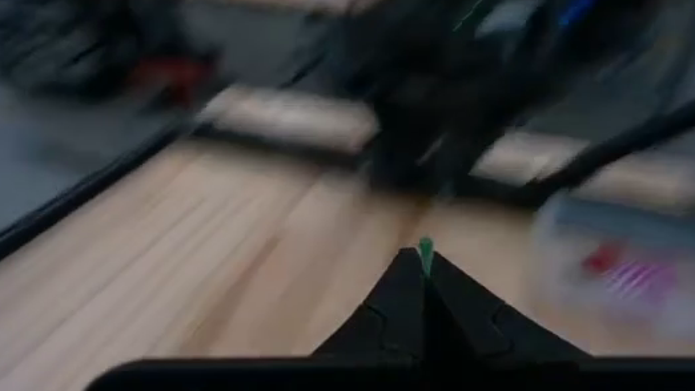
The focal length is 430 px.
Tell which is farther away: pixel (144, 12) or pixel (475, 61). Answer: That would be pixel (144, 12).
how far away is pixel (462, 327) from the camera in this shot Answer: It's roughly 6.5 centimeters from the lens.
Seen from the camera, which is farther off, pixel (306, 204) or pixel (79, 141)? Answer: Probably pixel (79, 141).
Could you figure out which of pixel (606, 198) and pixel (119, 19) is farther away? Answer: Pixel (119, 19) is the farther one.
